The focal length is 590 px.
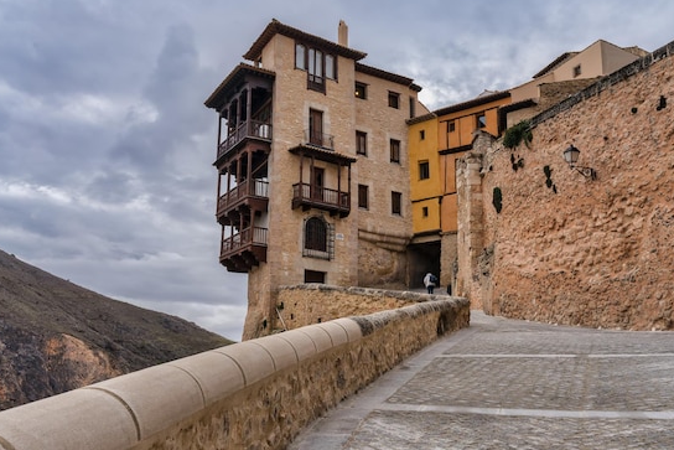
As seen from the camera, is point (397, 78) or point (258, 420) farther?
point (397, 78)

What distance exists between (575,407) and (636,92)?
11.3 meters

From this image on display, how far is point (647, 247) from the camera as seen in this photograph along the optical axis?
552 inches

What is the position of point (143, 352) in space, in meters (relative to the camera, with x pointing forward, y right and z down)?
(26.63, -8.77, 5.77)

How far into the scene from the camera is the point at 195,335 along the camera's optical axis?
108 feet

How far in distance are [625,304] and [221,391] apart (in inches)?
529

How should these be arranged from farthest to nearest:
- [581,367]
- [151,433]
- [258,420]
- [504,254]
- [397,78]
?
[397,78]
[504,254]
[581,367]
[258,420]
[151,433]

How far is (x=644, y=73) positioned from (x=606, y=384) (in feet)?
33.9

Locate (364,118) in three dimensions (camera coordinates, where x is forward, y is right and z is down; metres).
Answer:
(34.63, 1.62, -6.21)

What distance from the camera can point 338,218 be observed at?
31.5 meters

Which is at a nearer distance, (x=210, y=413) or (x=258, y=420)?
(x=210, y=413)

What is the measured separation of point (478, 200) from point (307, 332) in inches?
796

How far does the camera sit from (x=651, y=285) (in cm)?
1372

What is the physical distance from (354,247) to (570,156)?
16910 millimetres

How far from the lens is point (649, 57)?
46.9ft

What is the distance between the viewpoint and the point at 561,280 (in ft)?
55.8

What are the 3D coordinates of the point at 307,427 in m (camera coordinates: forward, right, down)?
(5.29, -0.26, 1.81)

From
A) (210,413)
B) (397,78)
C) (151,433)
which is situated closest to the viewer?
(151,433)

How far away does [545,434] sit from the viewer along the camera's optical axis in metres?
4.95

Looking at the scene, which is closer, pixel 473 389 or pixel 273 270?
pixel 473 389

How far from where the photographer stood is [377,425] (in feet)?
17.5

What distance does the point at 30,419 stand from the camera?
2.08 meters

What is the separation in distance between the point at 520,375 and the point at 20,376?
15.6 m
